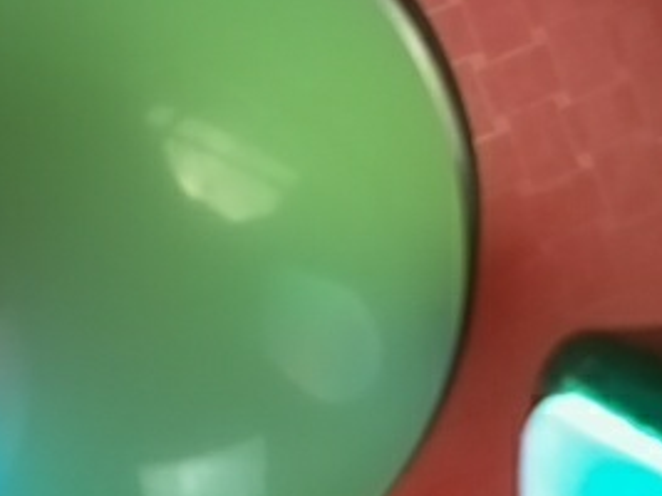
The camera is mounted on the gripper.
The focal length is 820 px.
Estimate the camera's range to the point at x=90, y=97. Report lengths in centimeters.
Answer:
Approximately 6.1 centimeters.
In terms of depth, which comes first from the camera: the pale dome at pixel x=63, y=231 or the point at x=608, y=169?
Answer:
The closer one is the pale dome at pixel x=63, y=231.
How far does the camera sit from the point at x=296, y=420 (centimeters)?
Answer:
It's 6.8 centimeters away.
Estimate the camera's range to the point at x=635, y=127. Report lengths in centimeters.
Answer:
Looks like 10.2 centimeters.
In this picture, how far from the camera is the point at x=633, y=112 (centimeters)?
Answer:
Looks like 10.2 centimeters.
